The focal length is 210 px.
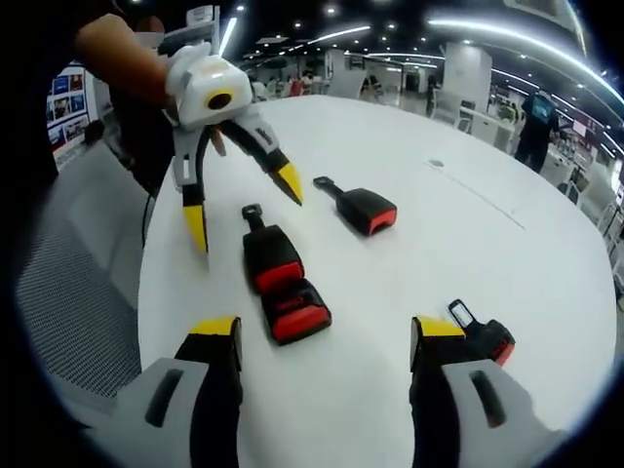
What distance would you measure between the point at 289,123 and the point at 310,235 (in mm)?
649

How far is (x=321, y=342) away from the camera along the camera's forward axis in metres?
0.153

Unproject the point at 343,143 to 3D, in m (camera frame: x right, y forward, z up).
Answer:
(0.067, 0.505, 0.223)

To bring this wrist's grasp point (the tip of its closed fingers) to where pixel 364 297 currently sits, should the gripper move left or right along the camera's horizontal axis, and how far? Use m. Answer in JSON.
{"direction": "right", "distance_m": 0.039}

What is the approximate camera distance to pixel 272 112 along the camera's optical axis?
997 millimetres

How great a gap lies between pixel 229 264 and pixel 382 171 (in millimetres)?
319

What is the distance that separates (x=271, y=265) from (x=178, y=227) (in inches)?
8.06

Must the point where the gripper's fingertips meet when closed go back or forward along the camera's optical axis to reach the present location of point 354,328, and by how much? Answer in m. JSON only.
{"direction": "forward", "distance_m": 0.036}

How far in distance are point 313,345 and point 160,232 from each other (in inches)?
11.55

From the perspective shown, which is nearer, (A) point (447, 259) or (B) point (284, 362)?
(B) point (284, 362)

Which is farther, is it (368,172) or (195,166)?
(368,172)

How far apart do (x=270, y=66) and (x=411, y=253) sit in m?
6.435

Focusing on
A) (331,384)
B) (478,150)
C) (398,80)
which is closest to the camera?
(331,384)

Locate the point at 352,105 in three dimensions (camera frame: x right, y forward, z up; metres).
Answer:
(0.208, 1.083, 0.749)

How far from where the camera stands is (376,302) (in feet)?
0.587

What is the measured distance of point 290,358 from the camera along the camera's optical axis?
0.467ft

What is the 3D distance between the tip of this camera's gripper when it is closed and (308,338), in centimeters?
4.5

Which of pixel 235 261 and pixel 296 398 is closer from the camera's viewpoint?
pixel 296 398

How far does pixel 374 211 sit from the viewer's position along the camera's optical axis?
9.34 inches

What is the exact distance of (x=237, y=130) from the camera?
0.196 m

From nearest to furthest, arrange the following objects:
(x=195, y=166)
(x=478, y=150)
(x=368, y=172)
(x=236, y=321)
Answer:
(x=236, y=321) → (x=195, y=166) → (x=368, y=172) → (x=478, y=150)

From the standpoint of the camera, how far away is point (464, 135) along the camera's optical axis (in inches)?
28.51

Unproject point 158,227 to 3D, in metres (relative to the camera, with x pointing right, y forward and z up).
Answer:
(-0.273, 0.275, 0.002)

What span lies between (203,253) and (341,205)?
0.629 feet

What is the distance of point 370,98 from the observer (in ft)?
15.956

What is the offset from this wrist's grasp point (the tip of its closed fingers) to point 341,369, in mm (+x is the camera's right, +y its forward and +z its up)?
(15, 9, -49)

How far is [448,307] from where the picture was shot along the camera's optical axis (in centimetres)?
15.7
